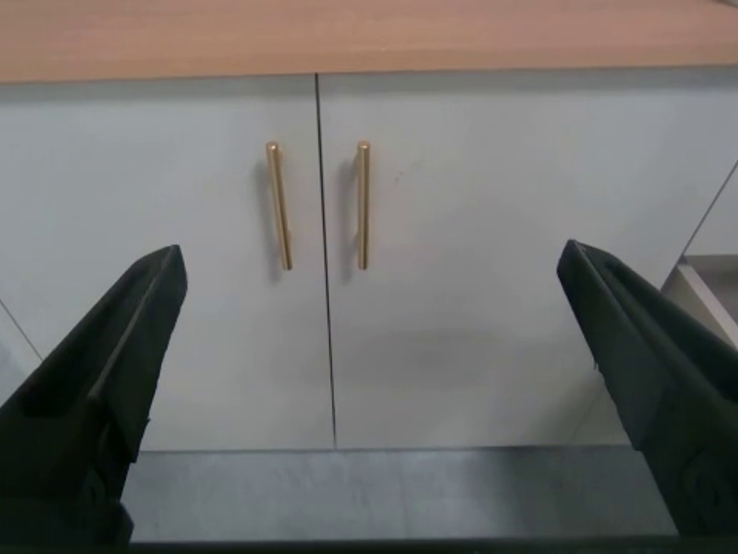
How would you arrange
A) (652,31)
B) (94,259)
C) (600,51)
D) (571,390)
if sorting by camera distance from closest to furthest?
1. (600,51)
2. (652,31)
3. (94,259)
4. (571,390)

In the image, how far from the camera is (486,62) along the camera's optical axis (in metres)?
0.41

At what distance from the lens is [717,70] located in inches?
17.59

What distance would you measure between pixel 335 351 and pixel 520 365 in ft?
0.90

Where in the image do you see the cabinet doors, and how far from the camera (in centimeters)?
[315, 206], 52.5 centimeters

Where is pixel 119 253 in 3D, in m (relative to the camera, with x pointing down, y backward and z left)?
(-0.027, -0.554, 0.282)

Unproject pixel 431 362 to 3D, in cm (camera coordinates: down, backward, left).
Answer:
(12.4, -74.0, -8.9)

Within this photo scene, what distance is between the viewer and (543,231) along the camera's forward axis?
22.61 inches

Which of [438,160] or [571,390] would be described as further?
[571,390]

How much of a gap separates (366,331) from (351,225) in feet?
0.61

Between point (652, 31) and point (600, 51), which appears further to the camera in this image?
point (652, 31)

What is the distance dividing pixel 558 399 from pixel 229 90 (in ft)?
2.24

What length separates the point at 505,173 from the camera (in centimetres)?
51.1

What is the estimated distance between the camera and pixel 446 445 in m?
0.92

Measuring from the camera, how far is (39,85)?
407 millimetres

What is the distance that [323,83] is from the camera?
0.43 m

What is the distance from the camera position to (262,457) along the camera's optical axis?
1.00 m

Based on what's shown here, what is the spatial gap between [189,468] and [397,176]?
780 mm
